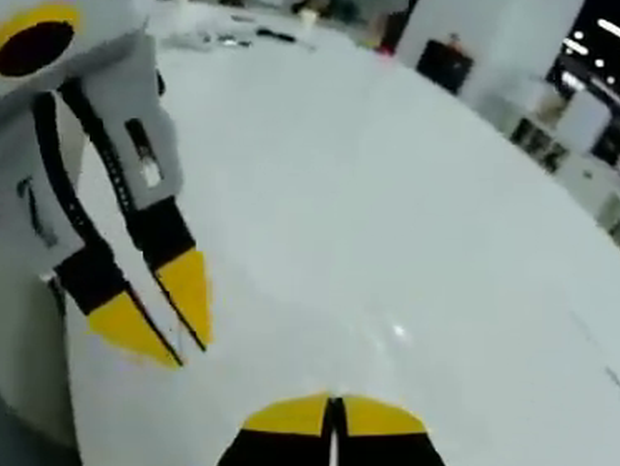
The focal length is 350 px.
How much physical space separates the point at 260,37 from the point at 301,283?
892mm

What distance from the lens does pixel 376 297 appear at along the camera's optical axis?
0.323m

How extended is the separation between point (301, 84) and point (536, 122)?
2.097m

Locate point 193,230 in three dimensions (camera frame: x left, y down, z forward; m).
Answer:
(0.107, -0.002, 0.311)

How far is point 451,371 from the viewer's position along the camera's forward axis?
280 millimetres

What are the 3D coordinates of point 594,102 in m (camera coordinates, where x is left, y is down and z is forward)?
(-1.799, -0.823, 1.575)

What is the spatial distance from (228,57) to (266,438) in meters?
0.786

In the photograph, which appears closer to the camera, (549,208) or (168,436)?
(168,436)

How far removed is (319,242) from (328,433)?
27.2 cm

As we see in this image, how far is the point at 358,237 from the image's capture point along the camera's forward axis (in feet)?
1.247

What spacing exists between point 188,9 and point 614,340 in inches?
59.24

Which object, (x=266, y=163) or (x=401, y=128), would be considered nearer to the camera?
(x=266, y=163)

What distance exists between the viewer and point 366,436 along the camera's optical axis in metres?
0.078

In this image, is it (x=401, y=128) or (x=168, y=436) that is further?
(x=401, y=128)

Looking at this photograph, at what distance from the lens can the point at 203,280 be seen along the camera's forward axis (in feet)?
0.466

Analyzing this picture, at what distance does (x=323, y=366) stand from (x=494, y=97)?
275.2cm

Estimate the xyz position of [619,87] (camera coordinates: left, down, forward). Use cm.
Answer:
(-427.4, -200.4, 313.5)

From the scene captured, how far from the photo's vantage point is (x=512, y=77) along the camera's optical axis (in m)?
2.214

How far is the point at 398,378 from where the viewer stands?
0.859 ft

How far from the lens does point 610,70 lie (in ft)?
10.418

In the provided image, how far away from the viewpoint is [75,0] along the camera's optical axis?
0.208ft

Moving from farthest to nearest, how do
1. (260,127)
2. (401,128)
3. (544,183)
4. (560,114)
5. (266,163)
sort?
(560,114) > (544,183) > (401,128) > (260,127) > (266,163)

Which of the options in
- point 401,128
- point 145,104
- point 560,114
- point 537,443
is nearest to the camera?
point 145,104
